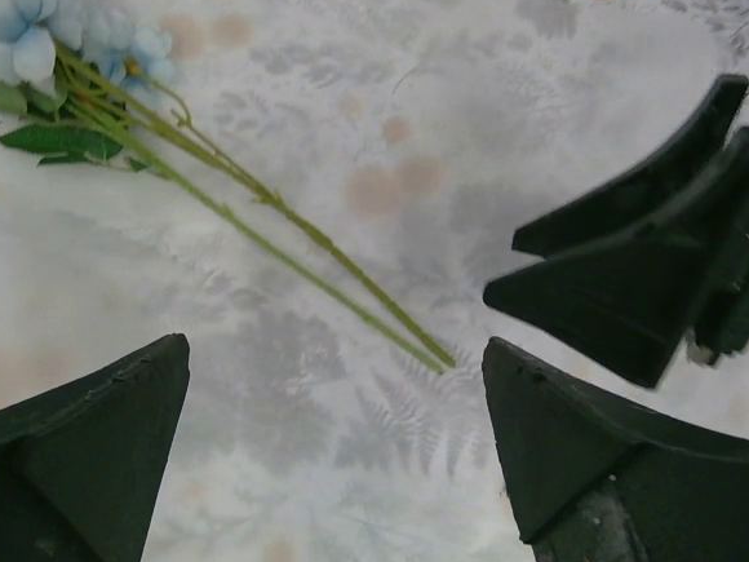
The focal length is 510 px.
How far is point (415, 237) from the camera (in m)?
0.366
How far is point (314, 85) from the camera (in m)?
0.375
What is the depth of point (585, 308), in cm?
21.0
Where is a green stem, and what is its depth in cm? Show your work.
Location: (94, 116)
Endpoints: (75, 103), (440, 364)
Size in pixels = √((440 - 75)² + (364 - 103)²) = 449 px
Actual size ≈ 29.9 cm
Depth = focal length × actual size / size in pixels = 510 × 29.9 / 449 = 34.0 cm
